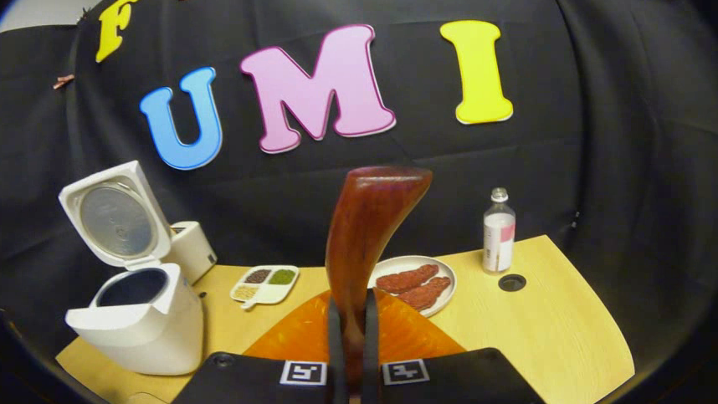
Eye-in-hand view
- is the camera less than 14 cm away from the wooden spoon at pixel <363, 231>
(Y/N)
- Y
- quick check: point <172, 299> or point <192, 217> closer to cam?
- point <172, 299>
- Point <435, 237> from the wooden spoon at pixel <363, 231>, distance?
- about 65.0 cm
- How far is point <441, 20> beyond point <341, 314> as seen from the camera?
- about 36.6 cm
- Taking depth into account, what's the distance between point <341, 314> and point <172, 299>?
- about 41.1 cm
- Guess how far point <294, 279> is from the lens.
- about 59.3 cm
